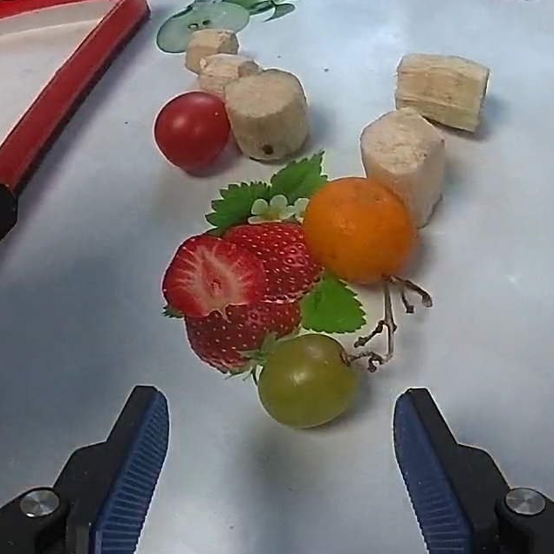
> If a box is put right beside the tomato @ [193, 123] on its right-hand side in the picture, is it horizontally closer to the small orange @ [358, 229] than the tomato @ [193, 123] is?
yes
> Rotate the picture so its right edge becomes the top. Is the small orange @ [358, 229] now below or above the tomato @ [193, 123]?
above
